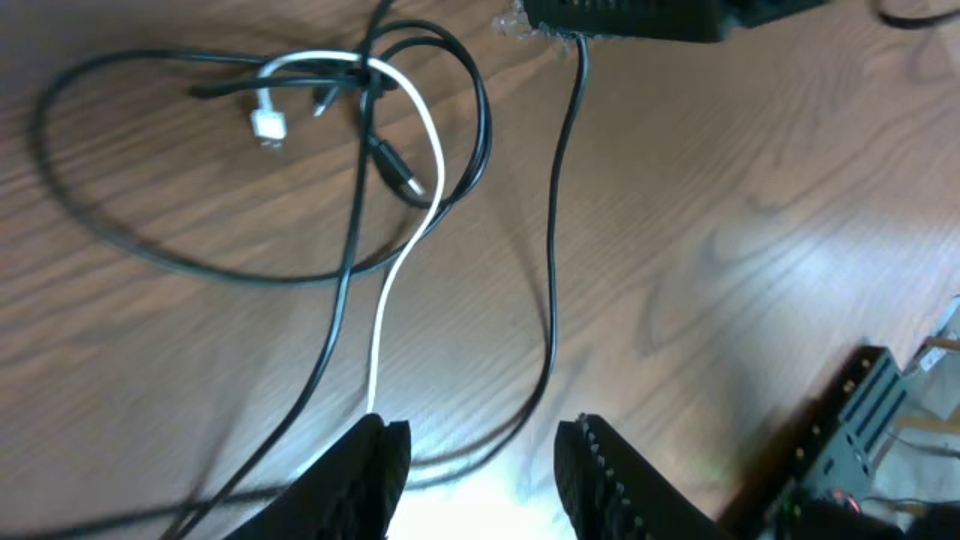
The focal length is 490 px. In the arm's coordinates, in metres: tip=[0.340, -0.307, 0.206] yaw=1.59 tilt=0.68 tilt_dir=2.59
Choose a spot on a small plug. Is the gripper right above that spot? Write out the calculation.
Small plug: at (267, 120)
Where the gripper would land: (337, 361)
Gap right in the image: about -0.045 m
Gap up in the image: about 0.130 m
Image right, in the arm's axes = (cos(yaw), sin(yaw)) = (cos(1.59), sin(1.59)) = (-0.019, 1.000)
Image up, in the arm's axes = (-sin(yaw), cos(yaw)) = (-1.000, -0.019)
Move = gap right * image right + gap up * image up = -0.045 * (-0.019, 1.000) + 0.130 * (-1.000, -0.019) = (-0.129, -0.047) m
Goal = tip + move = (0.340, -0.307) + (-0.129, -0.047) = (0.211, -0.354) m
Distance to move = sqrt((-0.129)^2 + (-0.047)^2) = 0.137 m
Lined up (within 0.02 m)? 0.137 >= 0.02, so no
